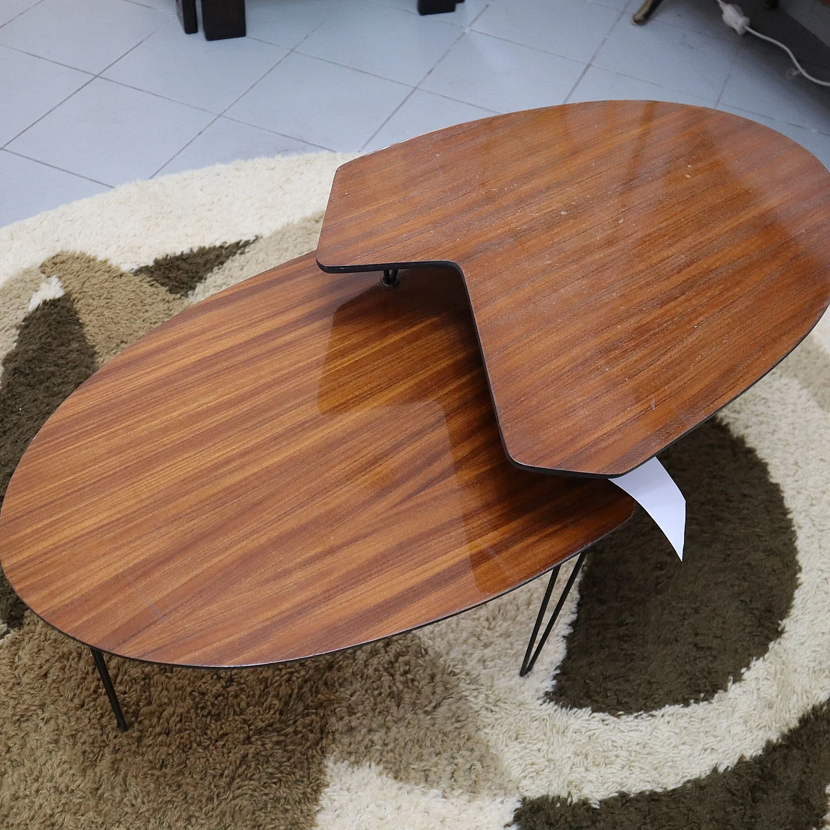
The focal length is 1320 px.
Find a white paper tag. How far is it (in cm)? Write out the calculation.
Pixel: (657, 500)
Endpoints: (637, 468), (682, 560)
Size in pixels = sqrt((682 - 637)**2 + (560 - 468)**2) = 102 px
Physical size ~ 12.5 cm
Distance = focal length * physical size / size in pixels = 1320 * 12.5 / 102 = 161.8 cm
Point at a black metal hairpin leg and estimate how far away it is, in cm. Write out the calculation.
Pixel: (554, 616)
Endpoints: (521, 676), (583, 550)
Size in pixels = sqrt((583 - 521)**2 + (676 - 550)**2) = 140 px
Physical size ~ 19.3 cm
Distance = focal length * physical size / size in pixels = 1320 * 19.3 / 140 = 182.0 cm
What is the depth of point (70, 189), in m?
2.467
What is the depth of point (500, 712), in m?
1.790
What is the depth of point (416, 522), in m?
1.561
